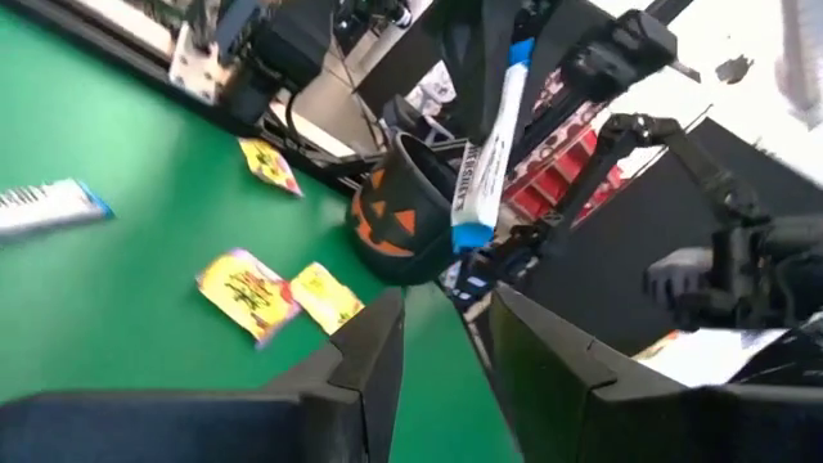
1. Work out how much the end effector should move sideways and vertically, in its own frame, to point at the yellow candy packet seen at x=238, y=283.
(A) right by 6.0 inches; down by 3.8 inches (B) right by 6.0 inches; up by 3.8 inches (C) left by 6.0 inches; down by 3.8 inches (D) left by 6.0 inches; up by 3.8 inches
(C) left by 6.0 inches; down by 3.8 inches
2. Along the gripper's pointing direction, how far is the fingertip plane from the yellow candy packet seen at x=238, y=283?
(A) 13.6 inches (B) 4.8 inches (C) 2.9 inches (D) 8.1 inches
(D) 8.1 inches
